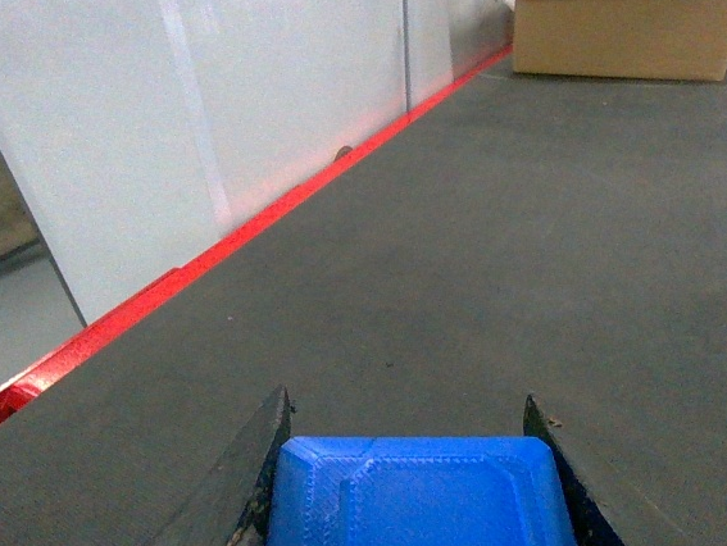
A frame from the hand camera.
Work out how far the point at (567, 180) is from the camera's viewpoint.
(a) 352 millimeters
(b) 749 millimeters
b
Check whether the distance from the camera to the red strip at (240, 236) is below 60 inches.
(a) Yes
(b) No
a
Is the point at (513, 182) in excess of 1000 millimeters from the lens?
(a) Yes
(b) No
b
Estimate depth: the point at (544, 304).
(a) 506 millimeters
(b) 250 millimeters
a
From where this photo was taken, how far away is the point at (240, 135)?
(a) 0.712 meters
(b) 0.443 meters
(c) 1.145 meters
a
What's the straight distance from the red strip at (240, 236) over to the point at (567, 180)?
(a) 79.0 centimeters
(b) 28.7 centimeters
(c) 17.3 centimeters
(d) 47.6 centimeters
d
